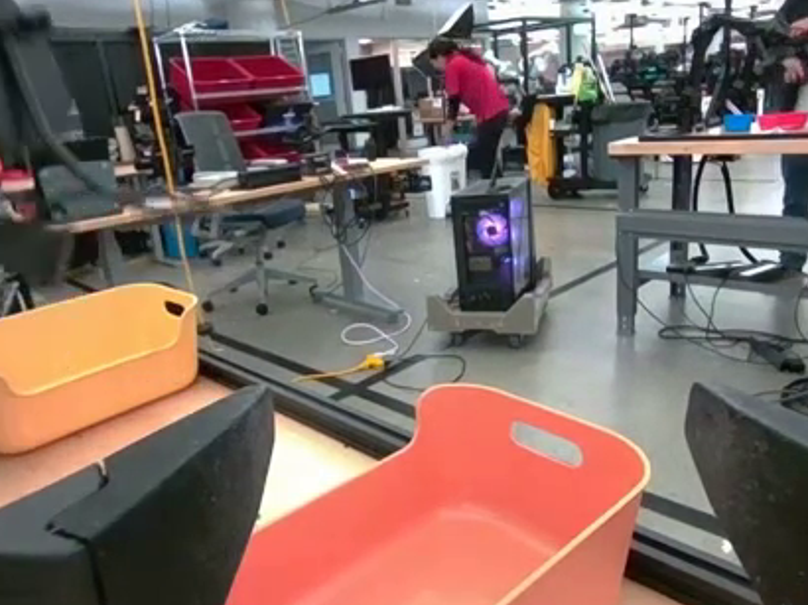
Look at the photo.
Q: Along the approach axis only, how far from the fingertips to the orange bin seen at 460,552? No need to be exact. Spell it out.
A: Eighteen centimetres
